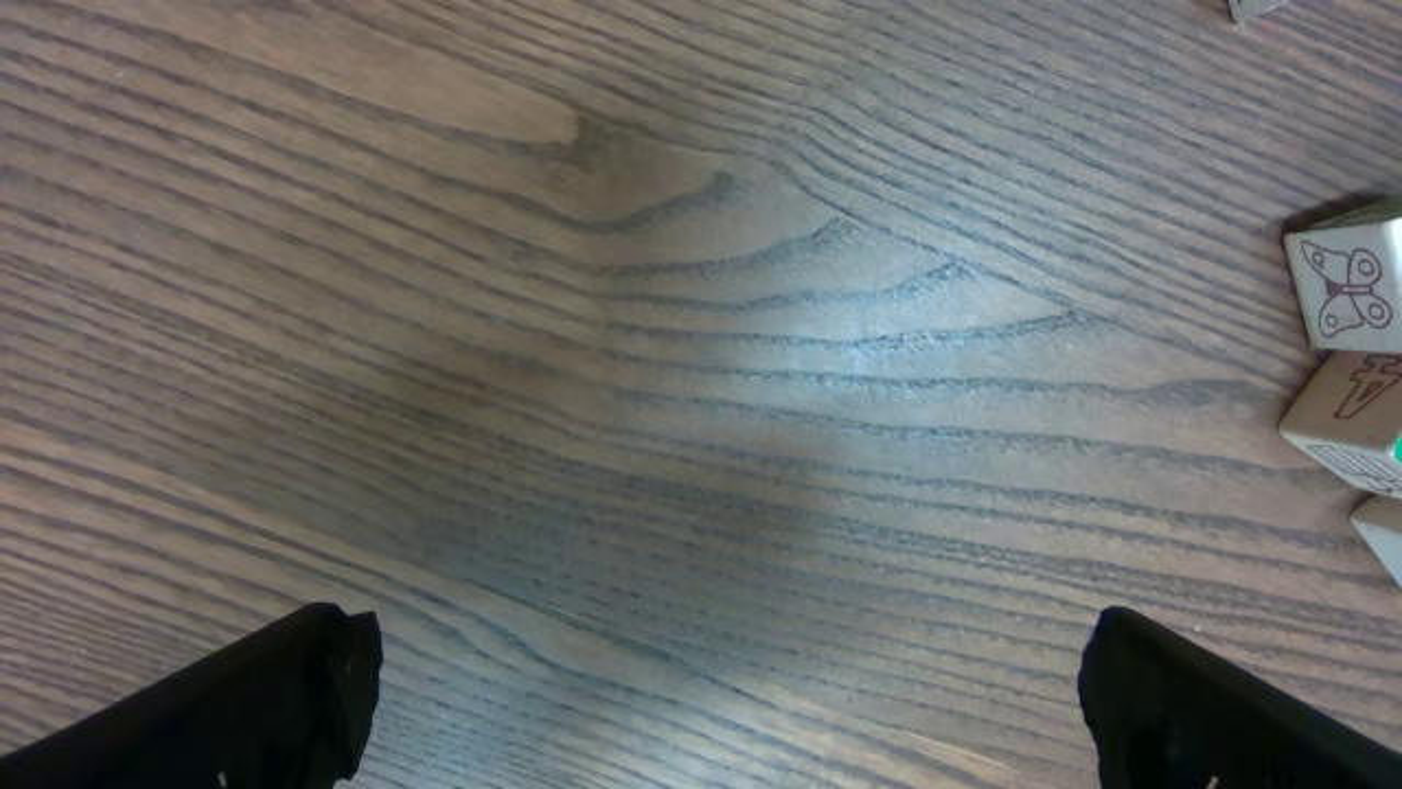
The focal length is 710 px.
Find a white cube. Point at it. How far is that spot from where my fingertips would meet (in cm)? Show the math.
Where the fingertips would meet: pixel (696, 648), depth ≈ 9.5 cm
White cube: pixel (1346, 253), depth ≈ 16.2 cm
Ahead = object depth − fingertip depth = 16.2 − 9.5 = 6.7 cm
Right of the fingertips ≈ 14.9 cm
Down from the fingertips ≈ -6.7 cm
Distance = √(ahead² + right² + down²) = √(6.7² + 14.9² + (-6.7)²) = 17.7 cm
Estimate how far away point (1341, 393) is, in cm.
17.1
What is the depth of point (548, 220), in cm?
17.7
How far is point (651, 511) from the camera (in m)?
0.185
